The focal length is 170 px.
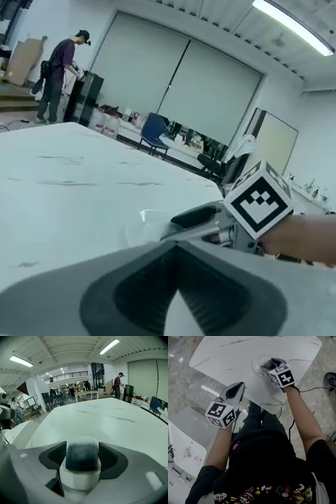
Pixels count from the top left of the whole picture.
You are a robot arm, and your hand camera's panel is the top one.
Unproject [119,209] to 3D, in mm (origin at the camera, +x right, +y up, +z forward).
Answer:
(-98, -85, 332)

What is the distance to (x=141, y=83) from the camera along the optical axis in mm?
3389

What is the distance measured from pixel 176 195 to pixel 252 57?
3727 millimetres

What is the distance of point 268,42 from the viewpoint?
2.325 m

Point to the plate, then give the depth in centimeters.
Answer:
(146, 217), 34.0 centimeters

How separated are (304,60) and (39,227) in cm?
394.2

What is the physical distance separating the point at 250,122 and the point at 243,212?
3.684m

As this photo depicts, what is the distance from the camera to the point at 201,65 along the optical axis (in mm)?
3183

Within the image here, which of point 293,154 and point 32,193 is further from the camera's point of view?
point 293,154

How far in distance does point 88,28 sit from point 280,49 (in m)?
4.009

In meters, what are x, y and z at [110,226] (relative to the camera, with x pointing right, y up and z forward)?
(-0.099, -0.102, 0.280)

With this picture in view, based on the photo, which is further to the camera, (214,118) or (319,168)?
(214,118)

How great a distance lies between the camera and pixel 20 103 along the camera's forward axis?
2468 millimetres

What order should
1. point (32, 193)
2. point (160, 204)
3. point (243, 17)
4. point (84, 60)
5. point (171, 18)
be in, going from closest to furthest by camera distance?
point (32, 193) → point (160, 204) → point (243, 17) → point (171, 18) → point (84, 60)

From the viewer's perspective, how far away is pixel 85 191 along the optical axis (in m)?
0.337

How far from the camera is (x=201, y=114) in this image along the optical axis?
355.3 centimetres

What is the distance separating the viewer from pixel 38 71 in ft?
10.160

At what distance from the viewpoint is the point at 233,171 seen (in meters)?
3.386
